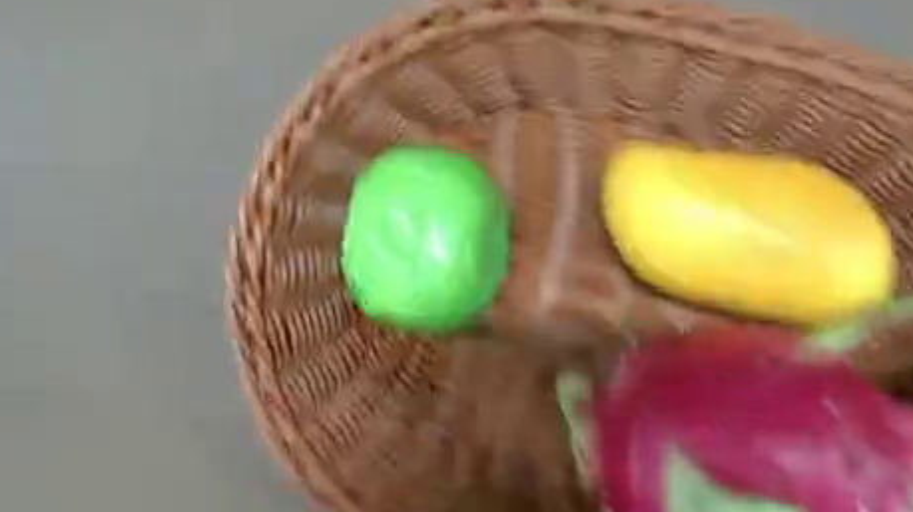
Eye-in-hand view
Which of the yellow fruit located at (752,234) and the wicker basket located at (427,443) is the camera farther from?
the wicker basket
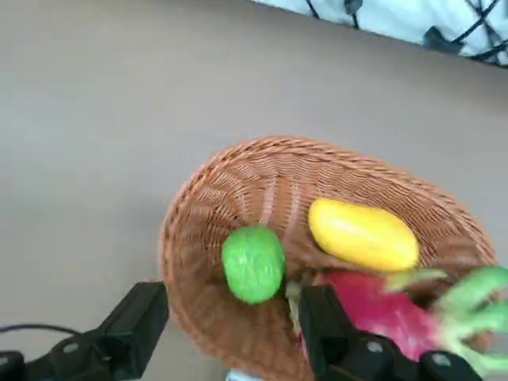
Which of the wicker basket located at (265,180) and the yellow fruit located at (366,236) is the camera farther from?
the wicker basket
